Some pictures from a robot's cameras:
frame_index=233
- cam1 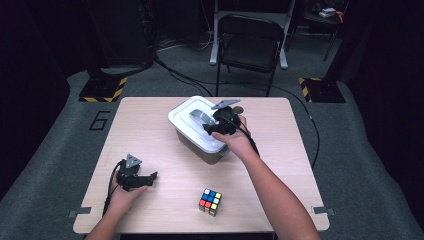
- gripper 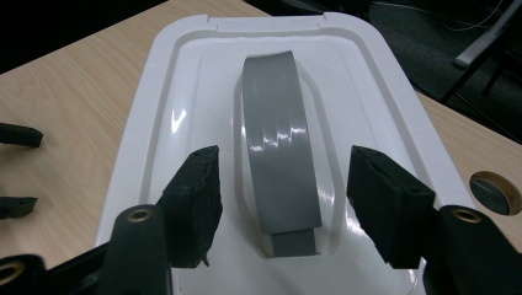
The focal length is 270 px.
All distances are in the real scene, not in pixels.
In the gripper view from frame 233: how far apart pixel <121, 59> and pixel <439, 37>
roughly 173.9 cm

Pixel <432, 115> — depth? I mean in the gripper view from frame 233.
roughly 32.9 cm

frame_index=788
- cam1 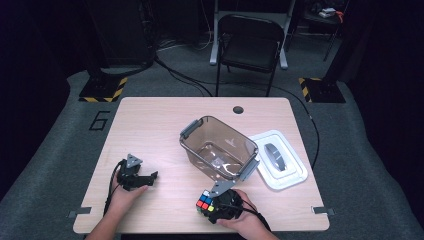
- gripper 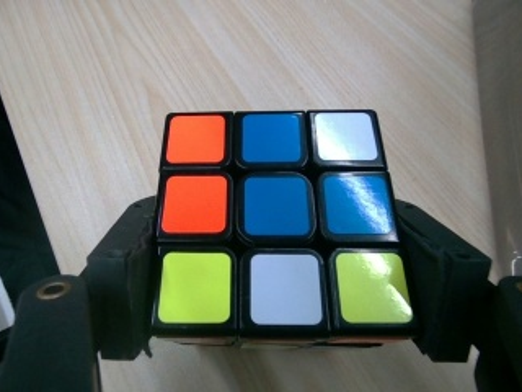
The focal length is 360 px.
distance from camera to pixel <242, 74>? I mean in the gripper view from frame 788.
roughly 17.9 cm

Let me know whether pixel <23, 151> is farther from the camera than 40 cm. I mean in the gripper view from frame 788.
no

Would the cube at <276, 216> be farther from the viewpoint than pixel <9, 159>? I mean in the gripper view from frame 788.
no

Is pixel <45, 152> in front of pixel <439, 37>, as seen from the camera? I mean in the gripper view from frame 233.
yes

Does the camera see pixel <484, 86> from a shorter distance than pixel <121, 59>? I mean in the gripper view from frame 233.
no

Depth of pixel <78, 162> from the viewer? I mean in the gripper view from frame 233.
roughly 28.5 cm

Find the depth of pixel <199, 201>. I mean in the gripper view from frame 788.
roughly 7.4 cm

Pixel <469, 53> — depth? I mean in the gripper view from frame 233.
roughly 135.5 cm

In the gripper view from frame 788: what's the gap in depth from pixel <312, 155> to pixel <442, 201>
roughly 7.5 cm

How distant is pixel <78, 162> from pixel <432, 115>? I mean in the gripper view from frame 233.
roughly 41.5 cm

